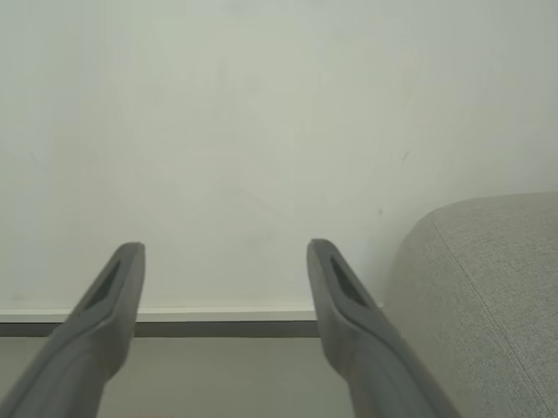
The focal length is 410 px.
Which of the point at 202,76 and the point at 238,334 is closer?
the point at 202,76

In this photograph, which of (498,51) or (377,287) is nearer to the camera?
(498,51)

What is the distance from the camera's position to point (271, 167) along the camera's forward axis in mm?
628

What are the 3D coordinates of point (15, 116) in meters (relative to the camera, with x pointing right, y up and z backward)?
(-0.402, 0.142, -0.586)

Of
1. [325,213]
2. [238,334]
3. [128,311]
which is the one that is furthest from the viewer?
[238,334]

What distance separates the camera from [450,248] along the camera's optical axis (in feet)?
1.500

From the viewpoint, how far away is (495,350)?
1.108ft

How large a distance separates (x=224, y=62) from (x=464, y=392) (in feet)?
1.537

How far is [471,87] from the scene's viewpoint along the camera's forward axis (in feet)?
1.895

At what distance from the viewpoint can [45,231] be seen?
0.679 meters

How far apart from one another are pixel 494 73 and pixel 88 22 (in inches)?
21.74

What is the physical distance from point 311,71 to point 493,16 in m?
0.234

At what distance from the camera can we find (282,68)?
1.849 ft

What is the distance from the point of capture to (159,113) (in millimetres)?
589

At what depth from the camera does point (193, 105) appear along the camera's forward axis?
584 mm

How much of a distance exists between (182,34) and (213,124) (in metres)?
0.129

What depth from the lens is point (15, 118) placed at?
23.18 inches

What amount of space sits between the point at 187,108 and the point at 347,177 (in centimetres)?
26.1

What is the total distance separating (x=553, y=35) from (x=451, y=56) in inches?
5.01

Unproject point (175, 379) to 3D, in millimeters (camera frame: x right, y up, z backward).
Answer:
(-183, -300, -705)

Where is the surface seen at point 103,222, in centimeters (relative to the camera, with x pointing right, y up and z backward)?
(-29.8, -2.3, -67.0)

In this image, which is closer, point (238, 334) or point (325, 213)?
point (325, 213)

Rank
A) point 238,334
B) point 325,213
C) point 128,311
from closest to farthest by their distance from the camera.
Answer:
point 128,311
point 325,213
point 238,334
